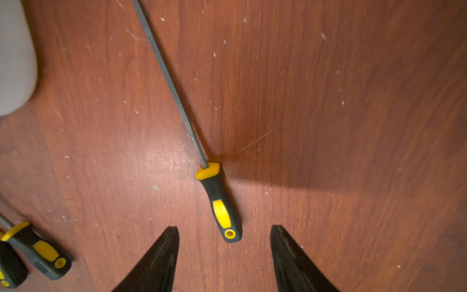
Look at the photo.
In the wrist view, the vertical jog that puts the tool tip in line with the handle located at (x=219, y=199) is 4 mm up.
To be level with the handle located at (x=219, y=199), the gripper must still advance 24 mm.
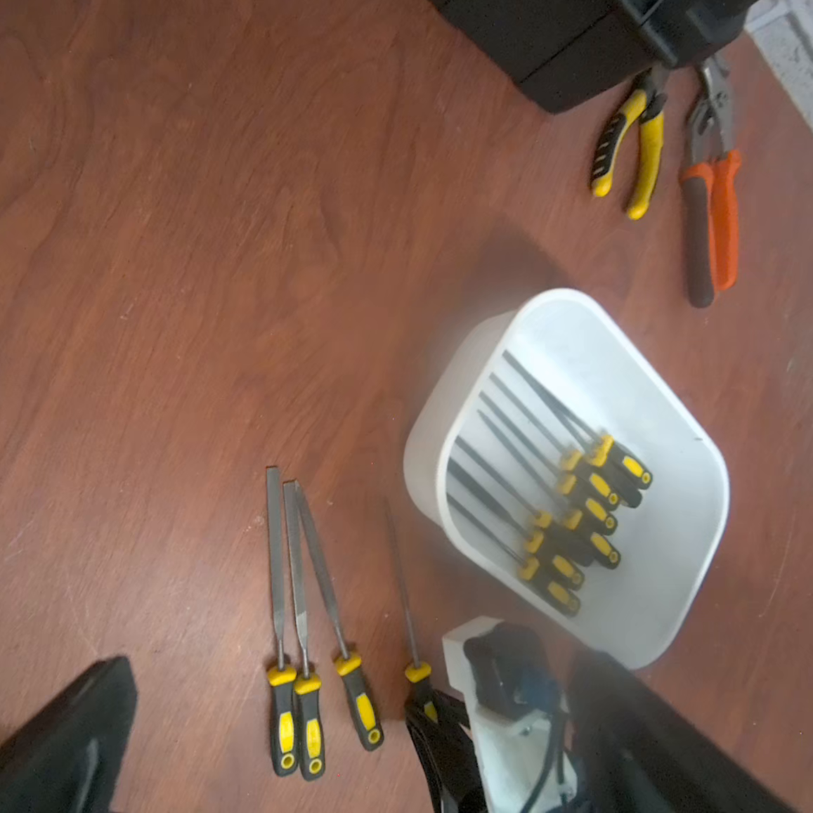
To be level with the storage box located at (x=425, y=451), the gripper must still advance 175 mm.
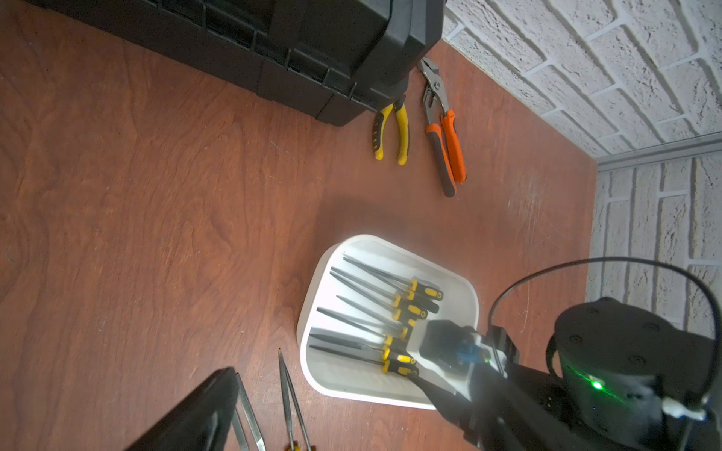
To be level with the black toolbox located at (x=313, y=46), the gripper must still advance 178 mm.
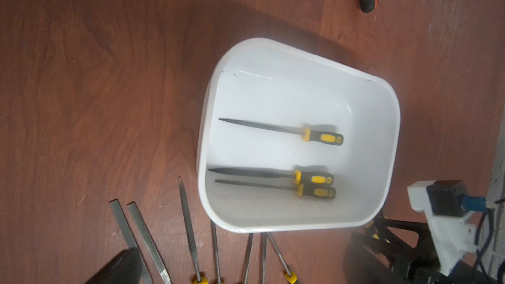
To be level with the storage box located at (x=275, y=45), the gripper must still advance 148 mm.
